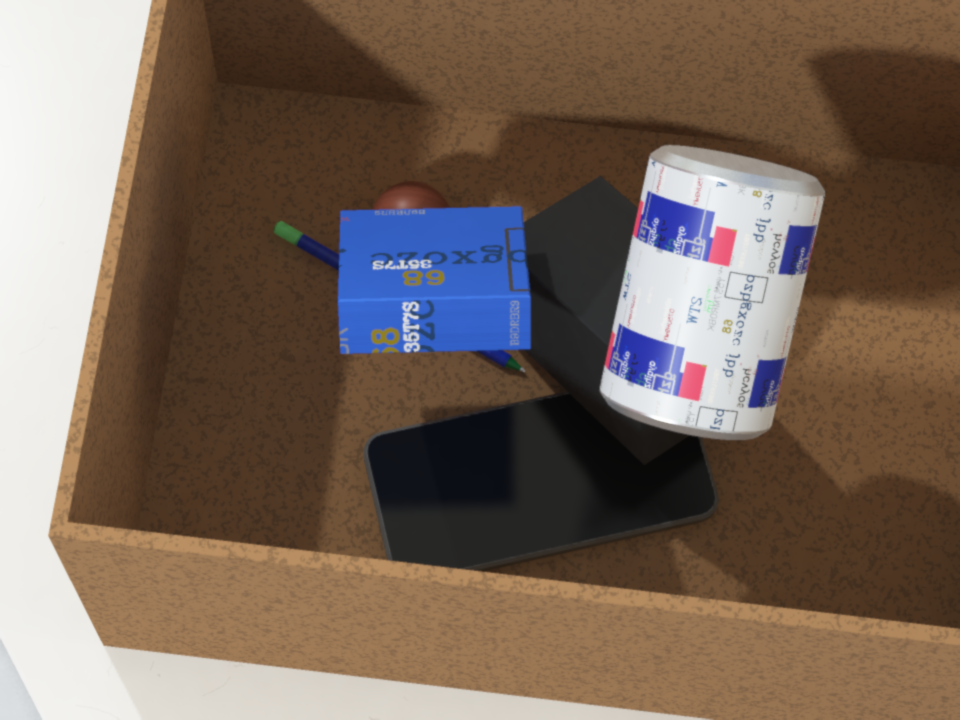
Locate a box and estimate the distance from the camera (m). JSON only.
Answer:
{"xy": [433, 280], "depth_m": 1.039}

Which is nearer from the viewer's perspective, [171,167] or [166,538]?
[166,538]

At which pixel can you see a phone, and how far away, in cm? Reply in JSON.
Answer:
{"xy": [526, 486], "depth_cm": 113.6}

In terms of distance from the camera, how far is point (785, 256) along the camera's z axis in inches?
38.77

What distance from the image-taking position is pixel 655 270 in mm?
990

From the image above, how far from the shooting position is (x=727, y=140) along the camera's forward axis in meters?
1.21

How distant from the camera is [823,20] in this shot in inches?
43.05

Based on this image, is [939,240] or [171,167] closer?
[171,167]

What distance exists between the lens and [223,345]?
116.9 cm

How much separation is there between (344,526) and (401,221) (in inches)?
6.04

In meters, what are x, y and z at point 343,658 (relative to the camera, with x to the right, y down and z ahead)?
(-0.061, 0.134, 1.085)

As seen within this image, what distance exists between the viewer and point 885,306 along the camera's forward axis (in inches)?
46.52

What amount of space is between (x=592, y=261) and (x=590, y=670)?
0.19m

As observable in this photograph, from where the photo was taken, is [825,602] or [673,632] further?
[825,602]

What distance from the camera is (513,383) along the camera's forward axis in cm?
116.4

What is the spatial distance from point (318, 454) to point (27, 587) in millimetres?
149

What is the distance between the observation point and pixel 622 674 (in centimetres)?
105.2

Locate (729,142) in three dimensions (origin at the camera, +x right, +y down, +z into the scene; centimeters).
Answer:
(12.5, -10.9, 121.3)

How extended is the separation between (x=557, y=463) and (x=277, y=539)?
136 millimetres
